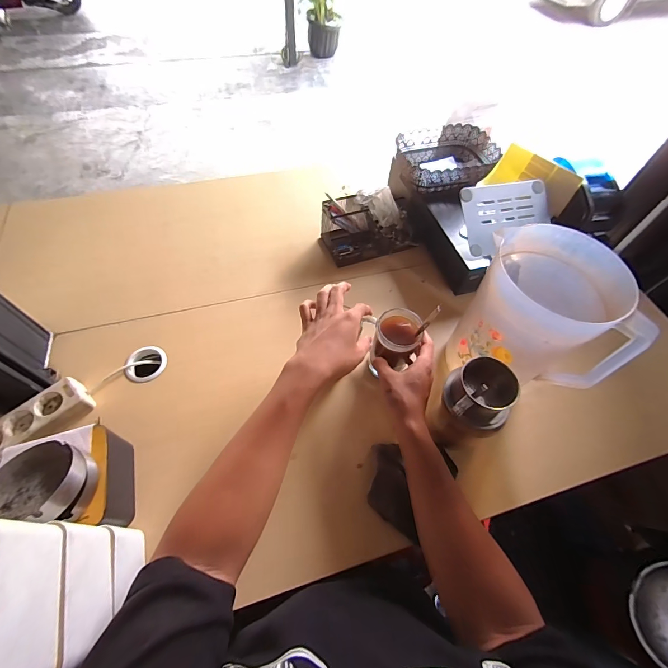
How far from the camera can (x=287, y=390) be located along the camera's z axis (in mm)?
382

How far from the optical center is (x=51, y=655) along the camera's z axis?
265 mm

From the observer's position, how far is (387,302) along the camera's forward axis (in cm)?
67.6

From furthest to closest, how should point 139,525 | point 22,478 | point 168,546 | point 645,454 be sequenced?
point 645,454, point 139,525, point 22,478, point 168,546

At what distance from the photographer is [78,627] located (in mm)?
297

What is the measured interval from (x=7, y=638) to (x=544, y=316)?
1.766 ft

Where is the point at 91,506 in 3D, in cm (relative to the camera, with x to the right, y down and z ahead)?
(-28.8, 20.4, 40.1)

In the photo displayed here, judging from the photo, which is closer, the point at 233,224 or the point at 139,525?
the point at 139,525

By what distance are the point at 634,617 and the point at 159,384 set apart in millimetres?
1542

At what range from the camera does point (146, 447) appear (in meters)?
0.518

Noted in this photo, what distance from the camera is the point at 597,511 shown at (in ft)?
3.781

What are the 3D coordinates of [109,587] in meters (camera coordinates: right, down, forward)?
(-0.237, 0.267, 0.356)

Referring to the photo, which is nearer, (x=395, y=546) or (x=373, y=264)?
(x=395, y=546)

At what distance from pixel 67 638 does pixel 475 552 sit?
397 mm

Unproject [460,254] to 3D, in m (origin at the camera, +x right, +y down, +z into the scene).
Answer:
(0.238, -0.150, 0.636)

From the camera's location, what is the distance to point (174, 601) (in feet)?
0.861

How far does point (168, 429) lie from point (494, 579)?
48.2 centimetres

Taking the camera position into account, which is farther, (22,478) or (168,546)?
(22,478)

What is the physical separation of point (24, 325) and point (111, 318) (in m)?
0.117

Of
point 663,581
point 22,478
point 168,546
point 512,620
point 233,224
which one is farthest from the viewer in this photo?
point 663,581

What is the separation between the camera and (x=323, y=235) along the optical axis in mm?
755

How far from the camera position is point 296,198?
81.5cm
